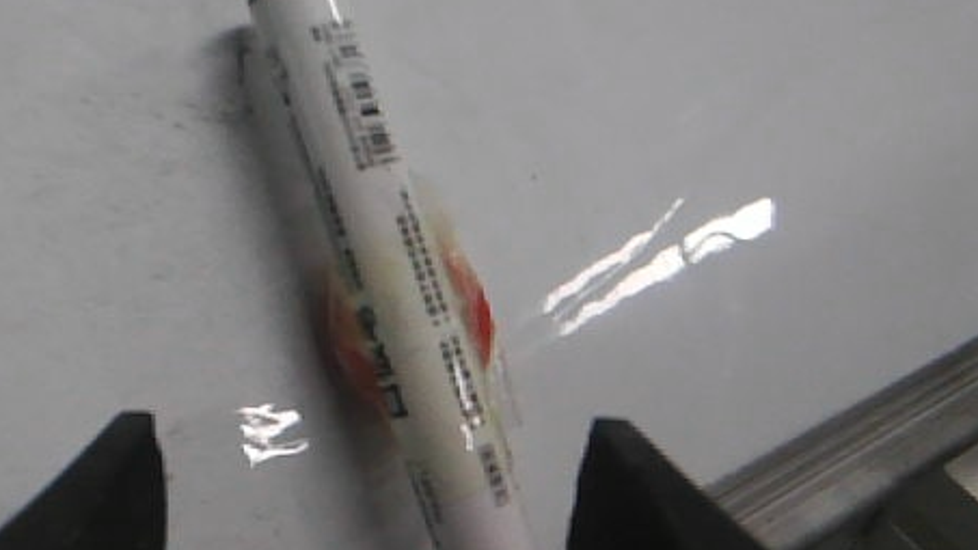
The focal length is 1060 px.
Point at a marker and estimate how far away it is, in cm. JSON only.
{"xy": [432, 380], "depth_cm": 16.9}
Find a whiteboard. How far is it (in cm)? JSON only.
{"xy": [711, 35], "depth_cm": 24.2}
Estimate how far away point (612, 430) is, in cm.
11.0
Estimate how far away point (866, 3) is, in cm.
26.5
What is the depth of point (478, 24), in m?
0.216
